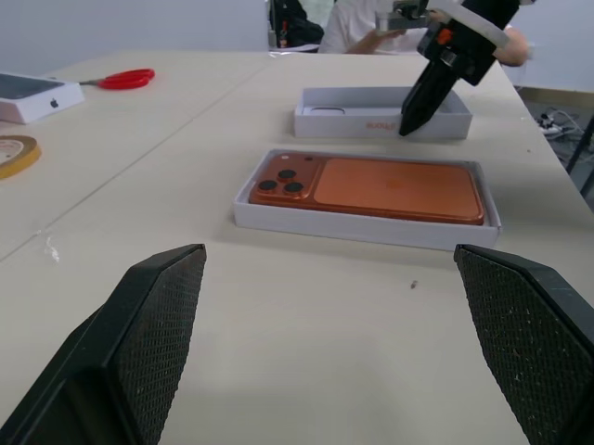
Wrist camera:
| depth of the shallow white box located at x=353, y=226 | 0.24 m |
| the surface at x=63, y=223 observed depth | 0.27 m |
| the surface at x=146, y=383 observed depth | 0.06 m |
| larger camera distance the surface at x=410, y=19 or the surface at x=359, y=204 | The surface at x=410, y=19 |
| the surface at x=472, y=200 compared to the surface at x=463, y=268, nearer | The surface at x=463, y=268 |
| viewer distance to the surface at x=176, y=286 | 0.08 m |
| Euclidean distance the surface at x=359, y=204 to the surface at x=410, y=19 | 0.18 m |
